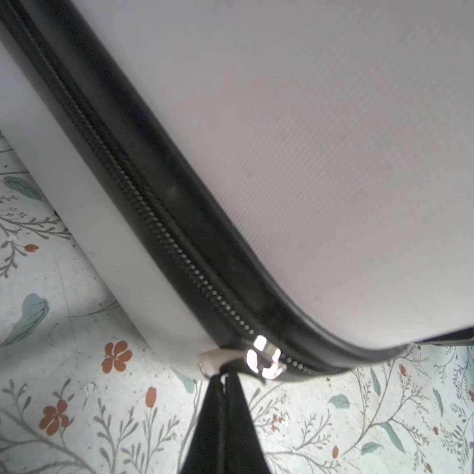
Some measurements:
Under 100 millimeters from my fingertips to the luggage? yep
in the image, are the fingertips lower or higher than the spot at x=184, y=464 higher
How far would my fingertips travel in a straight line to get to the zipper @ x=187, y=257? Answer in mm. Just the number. 50
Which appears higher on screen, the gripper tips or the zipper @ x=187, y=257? the zipper @ x=187, y=257
